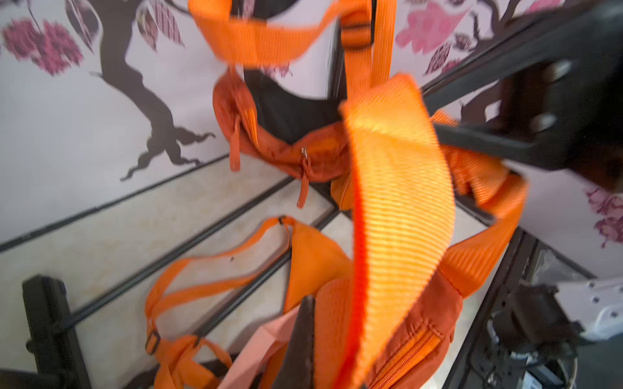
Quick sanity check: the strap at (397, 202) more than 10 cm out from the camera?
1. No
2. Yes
1
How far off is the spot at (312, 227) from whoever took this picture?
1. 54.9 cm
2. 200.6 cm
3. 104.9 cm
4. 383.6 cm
1
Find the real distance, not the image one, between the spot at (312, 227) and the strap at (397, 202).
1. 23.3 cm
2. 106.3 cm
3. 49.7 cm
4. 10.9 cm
3
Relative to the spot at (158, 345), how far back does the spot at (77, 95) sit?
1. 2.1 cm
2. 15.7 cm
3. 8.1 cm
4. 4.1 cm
3
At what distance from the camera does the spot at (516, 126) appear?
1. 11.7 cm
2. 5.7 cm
1
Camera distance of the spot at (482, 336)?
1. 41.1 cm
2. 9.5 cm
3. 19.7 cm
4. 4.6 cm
1
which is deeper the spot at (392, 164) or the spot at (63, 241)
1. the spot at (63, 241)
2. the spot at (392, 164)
1
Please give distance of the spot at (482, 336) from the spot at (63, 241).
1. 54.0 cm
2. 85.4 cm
2
